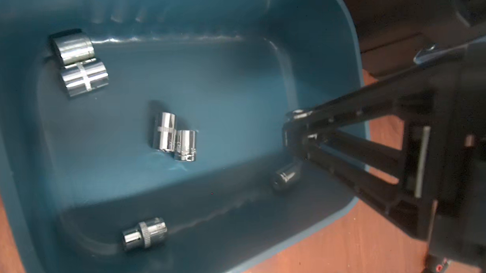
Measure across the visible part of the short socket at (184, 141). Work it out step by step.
Physical span ≈ 2.1 cm
Edges: (184, 160), (185, 130)
Span in pixels = √((185 − 184)² + (160 − 130)²) = 30 px
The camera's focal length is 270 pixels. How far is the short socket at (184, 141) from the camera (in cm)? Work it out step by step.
Distance = focal length × physical span / span in pixels = 270 × 2.1 / 30 = 18.9 cm
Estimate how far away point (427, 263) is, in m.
0.394
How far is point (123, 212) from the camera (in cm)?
18.3
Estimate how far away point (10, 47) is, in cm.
12.9
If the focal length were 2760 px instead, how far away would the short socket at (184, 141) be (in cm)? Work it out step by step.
Distance = focal length × physical span / span in pixels = 2760 × 2.1 / 30 = 193.2 cm
